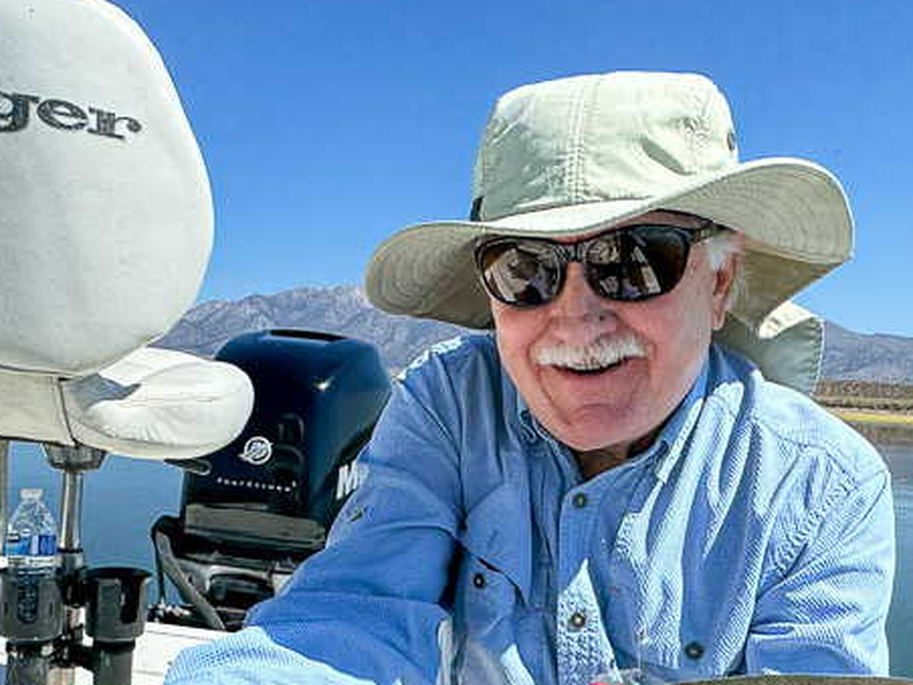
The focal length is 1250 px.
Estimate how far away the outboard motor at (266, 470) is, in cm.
157.2
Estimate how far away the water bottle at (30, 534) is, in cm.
137.9
